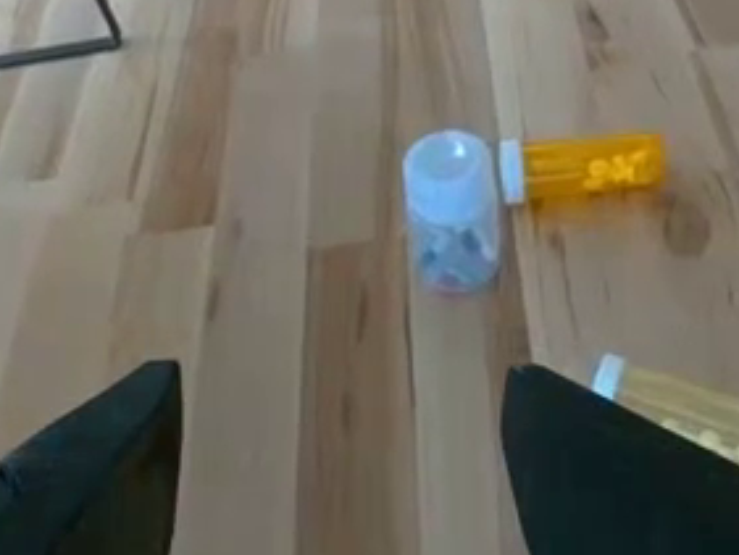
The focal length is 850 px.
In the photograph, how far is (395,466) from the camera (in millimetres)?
309

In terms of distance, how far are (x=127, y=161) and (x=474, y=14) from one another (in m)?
0.194

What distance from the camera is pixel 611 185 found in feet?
1.182

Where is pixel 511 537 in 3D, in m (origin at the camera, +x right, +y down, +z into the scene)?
(0.046, 0.086, 0.289)

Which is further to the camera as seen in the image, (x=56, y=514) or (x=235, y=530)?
(x=235, y=530)

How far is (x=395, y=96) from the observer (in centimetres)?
41.9

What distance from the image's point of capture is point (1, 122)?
46.0 cm

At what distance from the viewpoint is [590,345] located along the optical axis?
32.5 centimetres

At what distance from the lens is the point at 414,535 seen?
0.293 m

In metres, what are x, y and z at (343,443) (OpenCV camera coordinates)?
(-0.011, 0.061, 0.317)

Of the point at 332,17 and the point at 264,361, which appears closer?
the point at 264,361

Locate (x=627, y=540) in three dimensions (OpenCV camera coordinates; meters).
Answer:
(0.023, 0.024, 0.081)

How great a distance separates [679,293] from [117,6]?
1.192ft

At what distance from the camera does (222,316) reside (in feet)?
1.175

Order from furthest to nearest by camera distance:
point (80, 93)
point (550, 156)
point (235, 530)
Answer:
point (80, 93), point (550, 156), point (235, 530)

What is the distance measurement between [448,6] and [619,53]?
0.094m

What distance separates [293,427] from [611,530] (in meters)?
0.248

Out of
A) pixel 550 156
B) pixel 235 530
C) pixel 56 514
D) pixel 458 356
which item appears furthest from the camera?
pixel 550 156

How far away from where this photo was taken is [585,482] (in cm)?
8.8

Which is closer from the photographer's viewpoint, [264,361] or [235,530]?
[235,530]

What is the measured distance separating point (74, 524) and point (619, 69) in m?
0.386

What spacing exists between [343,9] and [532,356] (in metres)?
0.237

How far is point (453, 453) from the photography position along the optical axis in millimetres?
308
